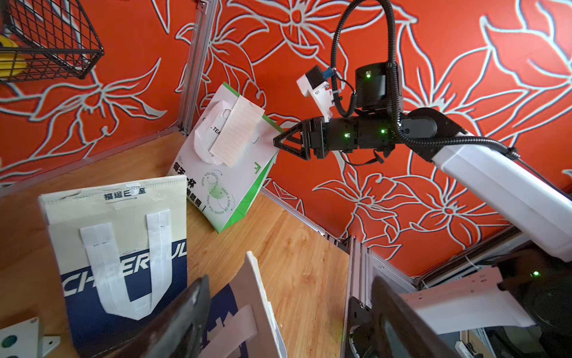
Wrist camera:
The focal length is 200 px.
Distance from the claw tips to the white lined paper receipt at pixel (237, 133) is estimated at 39 cm.
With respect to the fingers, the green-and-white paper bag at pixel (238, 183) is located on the left.
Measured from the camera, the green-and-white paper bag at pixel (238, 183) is 45 cm away.
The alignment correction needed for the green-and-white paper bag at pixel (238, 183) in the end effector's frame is 11 cm to the left and 13 cm down.
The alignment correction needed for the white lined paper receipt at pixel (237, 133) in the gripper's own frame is 12 cm to the left and 4 cm down.
